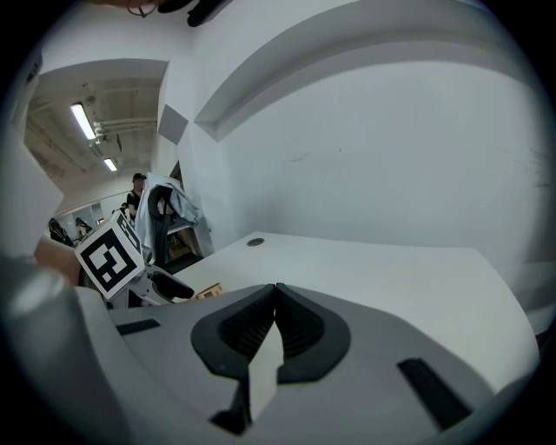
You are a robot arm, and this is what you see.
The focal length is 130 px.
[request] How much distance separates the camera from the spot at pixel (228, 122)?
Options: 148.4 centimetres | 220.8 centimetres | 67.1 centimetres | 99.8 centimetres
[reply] 67.1 centimetres
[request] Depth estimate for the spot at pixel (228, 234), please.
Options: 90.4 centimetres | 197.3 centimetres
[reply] 90.4 centimetres
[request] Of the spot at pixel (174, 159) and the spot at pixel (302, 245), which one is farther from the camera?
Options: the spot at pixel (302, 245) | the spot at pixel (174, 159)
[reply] the spot at pixel (174, 159)
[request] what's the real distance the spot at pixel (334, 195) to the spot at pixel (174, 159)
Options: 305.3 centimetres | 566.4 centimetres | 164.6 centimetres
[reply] 164.6 centimetres
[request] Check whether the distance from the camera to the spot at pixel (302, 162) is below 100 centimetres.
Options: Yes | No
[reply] Yes
